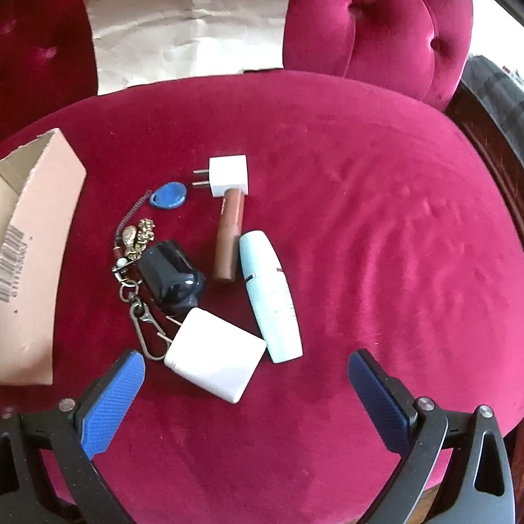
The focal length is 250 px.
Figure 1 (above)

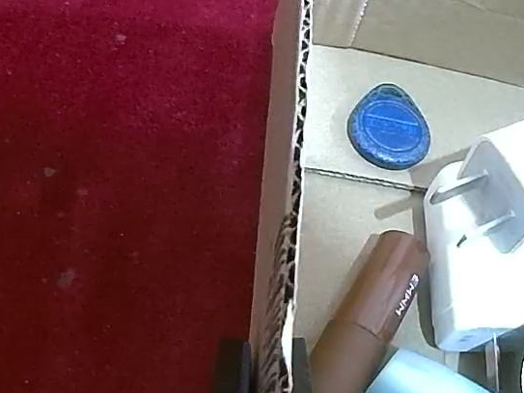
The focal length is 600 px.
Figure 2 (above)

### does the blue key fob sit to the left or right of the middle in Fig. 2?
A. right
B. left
A

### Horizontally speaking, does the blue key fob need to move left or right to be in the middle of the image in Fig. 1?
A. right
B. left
A

